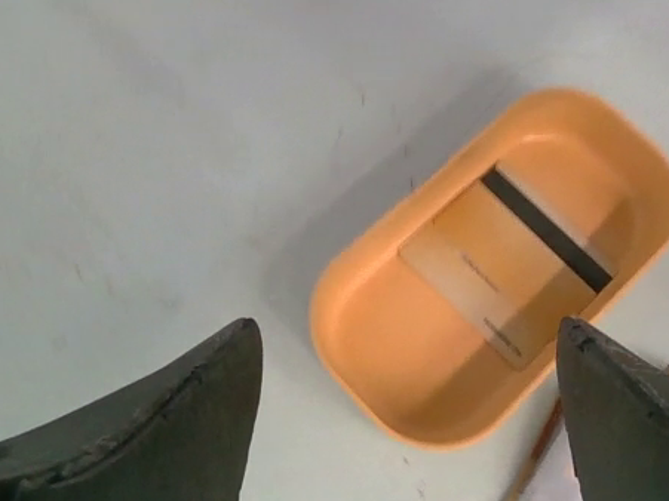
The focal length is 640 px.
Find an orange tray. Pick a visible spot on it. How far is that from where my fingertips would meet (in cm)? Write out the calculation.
Where the fingertips would meet: pixel (408, 330), depth ≈ 14.9 cm
Orange tray: pixel (432, 381), depth ≈ 31.0 cm
Forward = object depth - fingertip depth = 31.0 - 14.9 = 16.1 cm
Right of the fingertips ≈ 1.0 cm
Down from the fingertips ≈ 4.4 cm
Total distance = sqrt(forward^2 + right^2 + down^2) = sqrt(16.1^2 + 1.0^2 + 4.4^2) = 16.7 cm
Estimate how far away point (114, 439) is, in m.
0.079
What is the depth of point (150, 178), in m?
0.338
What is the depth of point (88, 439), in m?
0.078
